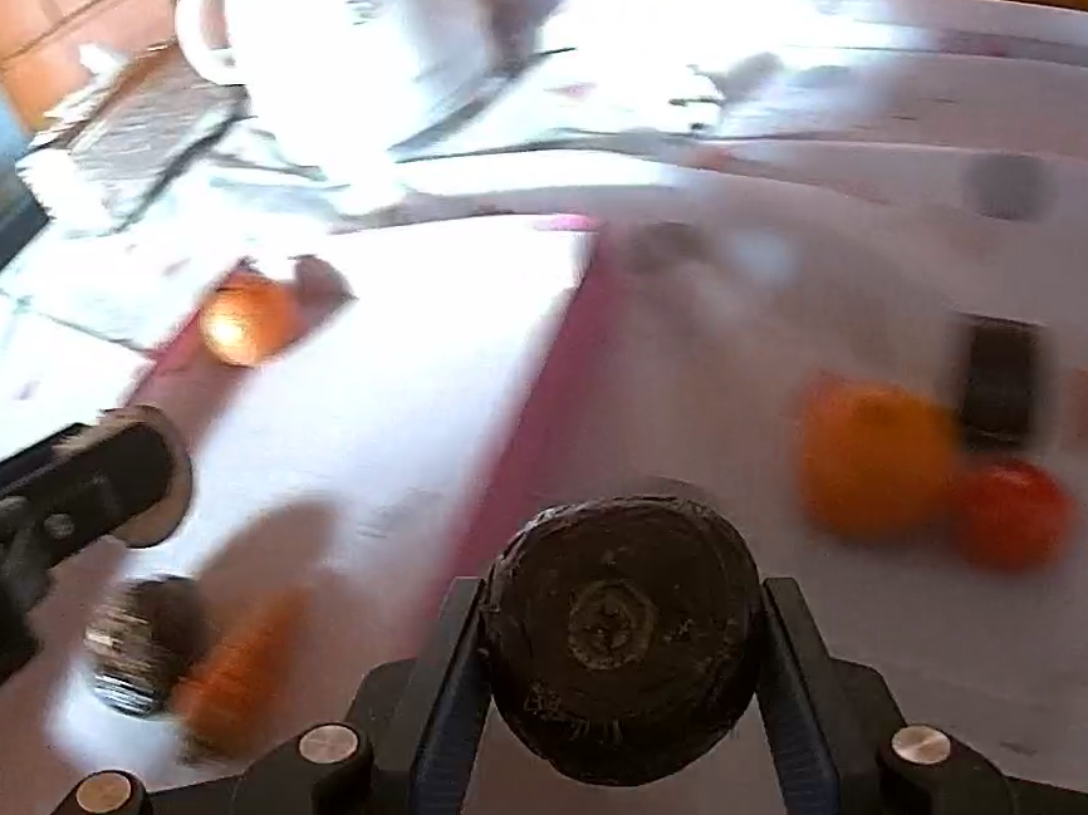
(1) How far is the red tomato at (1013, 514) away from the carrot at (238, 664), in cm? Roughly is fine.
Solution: 21 centimetres
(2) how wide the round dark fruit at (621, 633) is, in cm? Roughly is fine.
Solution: 4 centimetres
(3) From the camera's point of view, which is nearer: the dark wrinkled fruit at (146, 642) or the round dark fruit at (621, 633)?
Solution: the round dark fruit
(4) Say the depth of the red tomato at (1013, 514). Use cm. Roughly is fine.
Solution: 16 centimetres
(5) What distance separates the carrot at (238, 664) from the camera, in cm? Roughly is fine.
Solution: 19 centimetres
